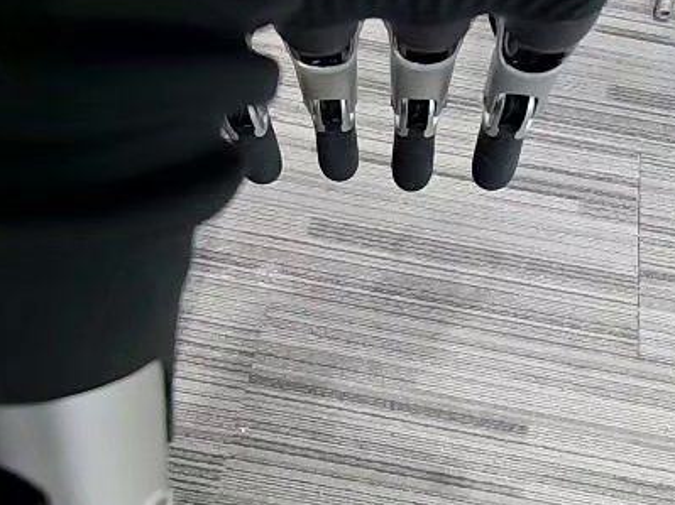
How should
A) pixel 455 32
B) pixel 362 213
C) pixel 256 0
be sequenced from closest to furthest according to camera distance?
pixel 256 0
pixel 455 32
pixel 362 213

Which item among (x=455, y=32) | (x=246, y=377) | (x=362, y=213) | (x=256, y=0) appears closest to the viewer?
(x=256, y=0)

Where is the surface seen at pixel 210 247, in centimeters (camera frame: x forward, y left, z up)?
(68.5, 15.8, 0.5)

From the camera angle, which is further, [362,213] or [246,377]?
[362,213]

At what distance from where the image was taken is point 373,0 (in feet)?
0.239

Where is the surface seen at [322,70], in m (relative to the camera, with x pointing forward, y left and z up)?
(0.141, 0.004, 0.046)

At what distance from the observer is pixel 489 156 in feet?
0.548

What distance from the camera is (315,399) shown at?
59.7cm

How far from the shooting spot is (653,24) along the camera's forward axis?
0.827 meters

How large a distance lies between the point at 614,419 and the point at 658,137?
1.345ft

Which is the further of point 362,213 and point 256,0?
point 362,213

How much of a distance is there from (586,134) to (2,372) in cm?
80.1

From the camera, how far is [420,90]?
0.152 m

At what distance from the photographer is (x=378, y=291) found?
651mm

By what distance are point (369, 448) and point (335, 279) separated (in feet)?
0.677

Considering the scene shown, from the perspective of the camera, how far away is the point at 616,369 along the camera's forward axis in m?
0.600

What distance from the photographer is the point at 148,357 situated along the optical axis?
80 millimetres

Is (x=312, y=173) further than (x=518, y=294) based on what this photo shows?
Yes

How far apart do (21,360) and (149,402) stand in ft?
0.070

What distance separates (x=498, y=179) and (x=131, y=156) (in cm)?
13.8

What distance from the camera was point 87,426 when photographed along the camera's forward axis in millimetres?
76

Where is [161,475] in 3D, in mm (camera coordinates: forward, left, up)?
(93, 31, -39)
